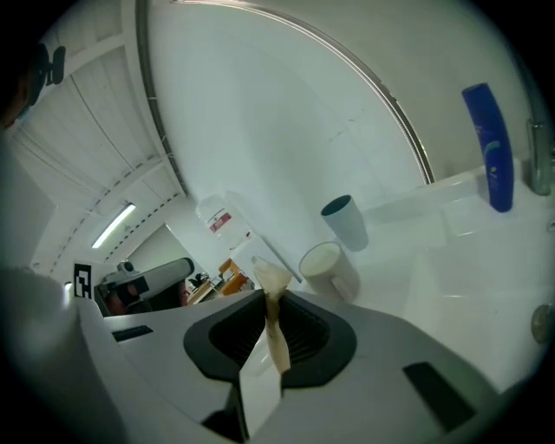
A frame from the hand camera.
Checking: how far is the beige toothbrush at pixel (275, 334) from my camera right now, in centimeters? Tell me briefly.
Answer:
9.6 centimetres.
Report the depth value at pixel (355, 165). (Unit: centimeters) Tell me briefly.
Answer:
Looks like 27.1 centimetres.
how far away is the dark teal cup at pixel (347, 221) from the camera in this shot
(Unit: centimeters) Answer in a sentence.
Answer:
I'd estimate 24.6 centimetres.
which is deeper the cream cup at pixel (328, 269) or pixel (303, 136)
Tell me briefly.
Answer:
pixel (303, 136)
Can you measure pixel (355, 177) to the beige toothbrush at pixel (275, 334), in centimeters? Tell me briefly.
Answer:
Estimated: 35.2 centimetres.
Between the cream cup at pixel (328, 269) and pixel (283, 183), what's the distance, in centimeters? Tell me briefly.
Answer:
Around 39.5 centimetres, point to point.
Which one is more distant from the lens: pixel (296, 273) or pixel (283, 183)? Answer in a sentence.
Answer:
Pixel (296, 273) is further.
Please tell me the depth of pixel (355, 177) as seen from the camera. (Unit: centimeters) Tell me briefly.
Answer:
28.9 centimetres.
